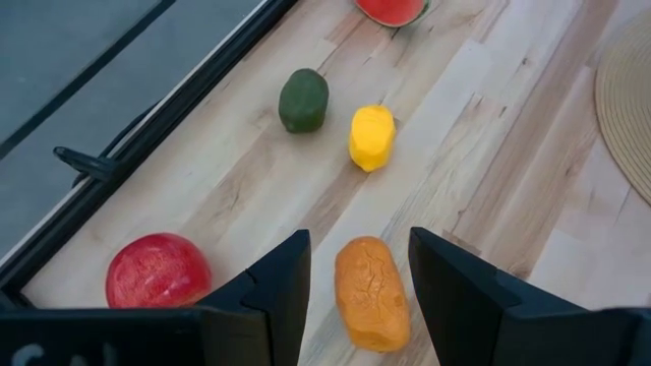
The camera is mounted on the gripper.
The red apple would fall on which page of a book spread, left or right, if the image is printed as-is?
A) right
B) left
B
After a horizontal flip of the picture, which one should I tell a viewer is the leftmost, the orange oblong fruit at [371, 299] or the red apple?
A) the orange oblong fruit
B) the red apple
A
